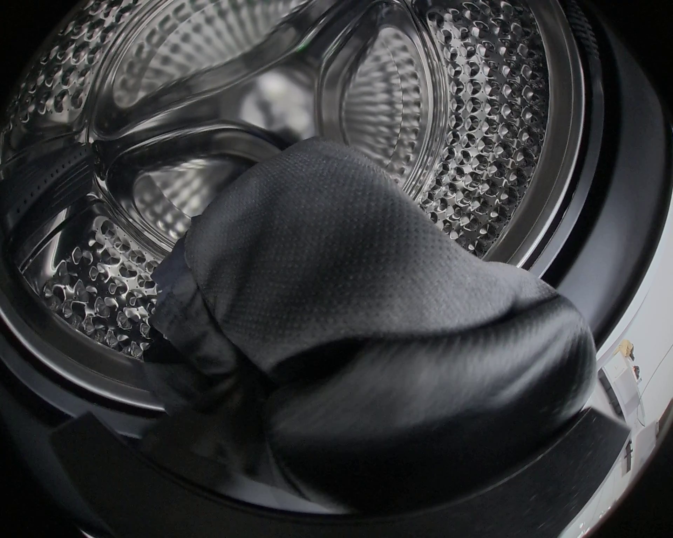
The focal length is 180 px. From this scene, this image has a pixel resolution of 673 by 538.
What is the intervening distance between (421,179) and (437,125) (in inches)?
3.97

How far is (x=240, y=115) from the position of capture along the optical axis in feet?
0.45

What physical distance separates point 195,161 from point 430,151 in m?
0.35

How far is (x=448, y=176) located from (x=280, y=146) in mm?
251

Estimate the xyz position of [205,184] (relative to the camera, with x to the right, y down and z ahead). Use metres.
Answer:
(-0.156, -0.101, 0.177)

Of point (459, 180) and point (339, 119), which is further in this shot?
point (459, 180)

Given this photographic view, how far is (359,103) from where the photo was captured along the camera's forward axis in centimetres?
17.5

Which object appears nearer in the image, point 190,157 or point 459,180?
point 190,157

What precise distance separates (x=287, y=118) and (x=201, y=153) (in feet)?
0.34

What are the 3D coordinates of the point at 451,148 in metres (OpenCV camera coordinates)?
(0.185, -0.193, 0.226)

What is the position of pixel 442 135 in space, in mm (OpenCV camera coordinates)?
(179, -224, 233)

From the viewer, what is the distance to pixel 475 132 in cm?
18.0

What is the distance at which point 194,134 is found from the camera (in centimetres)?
13.4

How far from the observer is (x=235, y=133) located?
5.77 inches

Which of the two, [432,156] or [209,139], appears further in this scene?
[432,156]

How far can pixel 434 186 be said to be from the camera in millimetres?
270

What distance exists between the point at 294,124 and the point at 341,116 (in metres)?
0.06

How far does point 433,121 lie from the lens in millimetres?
230

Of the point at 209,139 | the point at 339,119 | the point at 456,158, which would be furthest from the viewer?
the point at 456,158

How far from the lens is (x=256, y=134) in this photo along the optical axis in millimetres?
153

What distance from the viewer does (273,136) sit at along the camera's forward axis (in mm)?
159

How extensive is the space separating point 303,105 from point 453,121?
0.23 m

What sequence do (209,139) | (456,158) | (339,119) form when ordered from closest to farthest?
(209,139)
(339,119)
(456,158)
